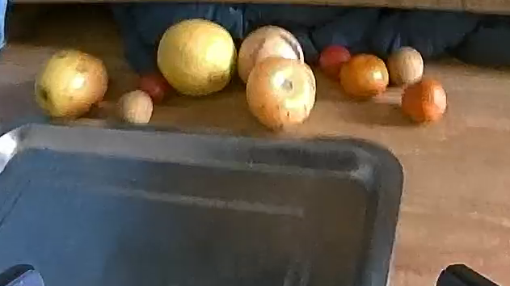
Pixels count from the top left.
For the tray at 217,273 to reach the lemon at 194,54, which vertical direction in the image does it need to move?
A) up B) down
A

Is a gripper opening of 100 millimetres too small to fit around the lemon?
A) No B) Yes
A

